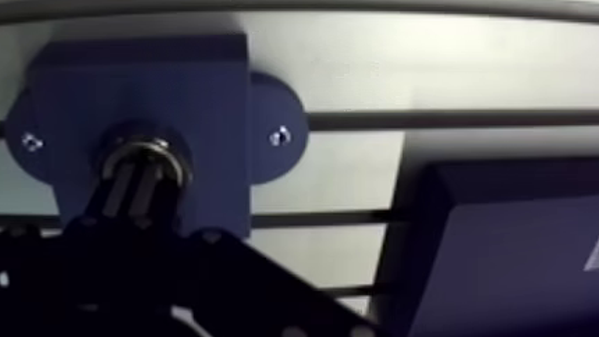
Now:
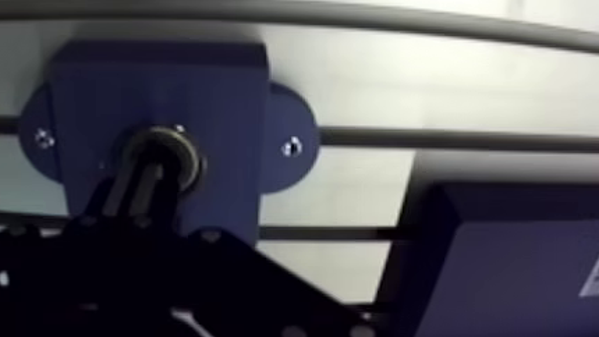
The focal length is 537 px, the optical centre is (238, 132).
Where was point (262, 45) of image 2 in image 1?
[243, 34]
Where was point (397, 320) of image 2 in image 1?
[397, 303]
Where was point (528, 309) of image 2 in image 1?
[533, 284]
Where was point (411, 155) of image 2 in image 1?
[402, 136]
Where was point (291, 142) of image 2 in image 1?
[280, 132]
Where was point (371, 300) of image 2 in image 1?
[370, 282]
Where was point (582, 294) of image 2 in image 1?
[588, 267]
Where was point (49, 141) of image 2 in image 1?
[37, 144]
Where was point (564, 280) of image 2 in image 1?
[568, 255]
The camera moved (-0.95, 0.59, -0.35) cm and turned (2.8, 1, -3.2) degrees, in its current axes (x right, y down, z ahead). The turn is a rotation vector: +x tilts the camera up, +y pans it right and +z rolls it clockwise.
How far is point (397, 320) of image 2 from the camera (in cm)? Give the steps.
Same point in image 1: (397, 303)
Lens distortion: too large to triangulate
Estimated depth ~ 24.9 cm
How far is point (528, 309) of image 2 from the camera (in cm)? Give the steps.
Same point in image 1: (533, 284)
Lens distortion: too large to triangulate
Estimated depth ~ 25.7 cm
